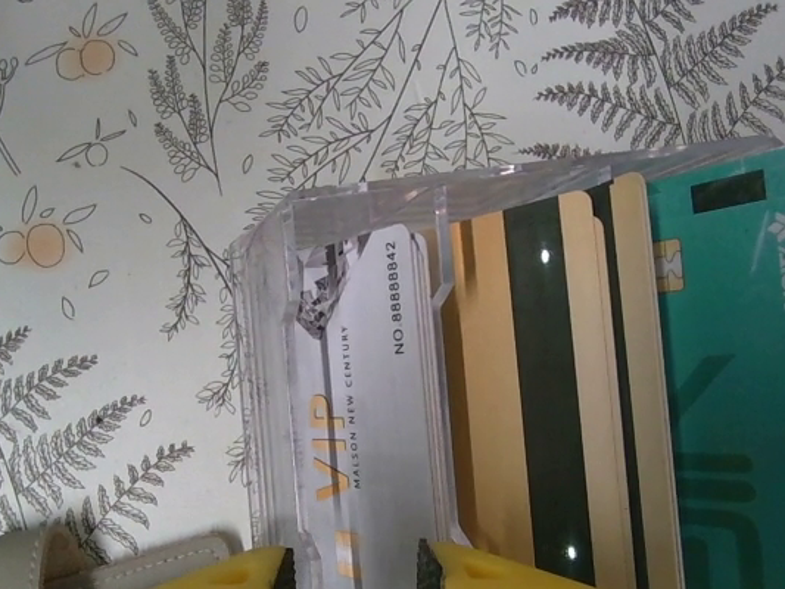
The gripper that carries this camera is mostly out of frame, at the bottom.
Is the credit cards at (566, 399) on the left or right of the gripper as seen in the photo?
right

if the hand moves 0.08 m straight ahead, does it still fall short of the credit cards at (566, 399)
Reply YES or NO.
NO

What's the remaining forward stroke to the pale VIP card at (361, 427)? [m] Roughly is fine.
0.04

